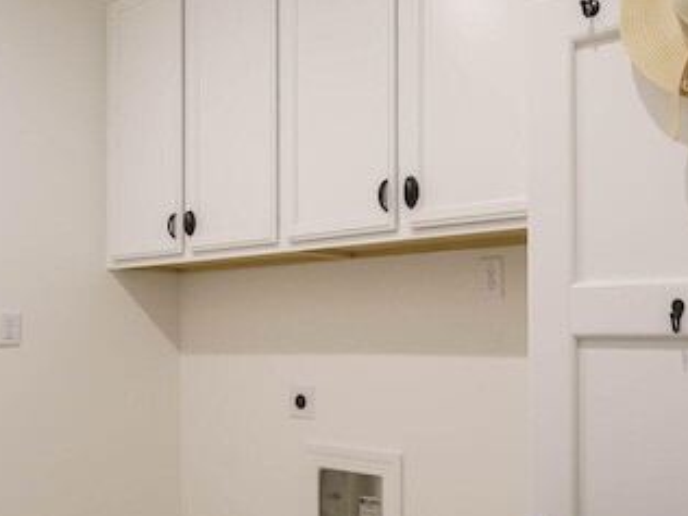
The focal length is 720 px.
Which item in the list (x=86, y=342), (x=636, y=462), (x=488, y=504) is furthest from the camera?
(x=86, y=342)

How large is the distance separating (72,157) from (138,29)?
526 mm

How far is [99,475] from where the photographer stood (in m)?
2.86

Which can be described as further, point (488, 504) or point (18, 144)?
point (18, 144)

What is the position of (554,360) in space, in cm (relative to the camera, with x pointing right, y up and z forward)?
(41, -20, 135)

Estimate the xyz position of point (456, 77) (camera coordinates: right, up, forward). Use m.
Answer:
(0.29, 0.45, 1.85)

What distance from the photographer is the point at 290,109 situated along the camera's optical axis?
229 centimetres

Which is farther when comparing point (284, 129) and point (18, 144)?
point (18, 144)

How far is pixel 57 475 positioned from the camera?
2.77 m

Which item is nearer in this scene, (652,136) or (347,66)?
(652,136)

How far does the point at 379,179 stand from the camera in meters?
2.01

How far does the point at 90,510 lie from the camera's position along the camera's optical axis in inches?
111

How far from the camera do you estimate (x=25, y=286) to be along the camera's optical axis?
2.76 metres

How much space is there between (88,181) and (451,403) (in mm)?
1665

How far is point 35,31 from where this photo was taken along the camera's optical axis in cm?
288

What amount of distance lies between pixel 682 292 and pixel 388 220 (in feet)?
3.03

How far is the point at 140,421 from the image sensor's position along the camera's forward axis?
2.98 m

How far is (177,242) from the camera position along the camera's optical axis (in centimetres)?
266

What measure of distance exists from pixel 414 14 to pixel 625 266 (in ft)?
3.26

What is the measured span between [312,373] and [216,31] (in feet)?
3.85

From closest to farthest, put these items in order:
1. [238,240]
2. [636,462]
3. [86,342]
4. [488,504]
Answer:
[636,462] → [488,504] → [238,240] → [86,342]

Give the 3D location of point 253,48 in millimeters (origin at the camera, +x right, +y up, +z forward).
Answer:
(-262, 643, 2436)

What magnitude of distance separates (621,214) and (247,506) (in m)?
1.99
